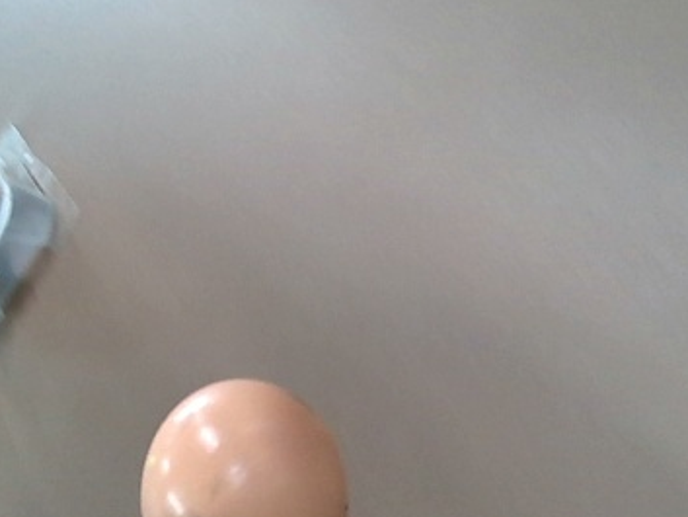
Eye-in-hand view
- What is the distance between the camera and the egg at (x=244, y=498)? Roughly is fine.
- approx. 15 cm
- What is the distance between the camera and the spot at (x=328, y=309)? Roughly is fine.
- approx. 30 cm
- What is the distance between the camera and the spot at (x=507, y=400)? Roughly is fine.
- approx. 25 cm
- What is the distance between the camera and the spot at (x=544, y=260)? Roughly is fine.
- approx. 25 cm
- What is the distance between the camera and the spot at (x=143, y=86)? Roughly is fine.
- approx. 42 cm
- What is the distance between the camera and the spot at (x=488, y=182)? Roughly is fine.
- approx. 27 cm
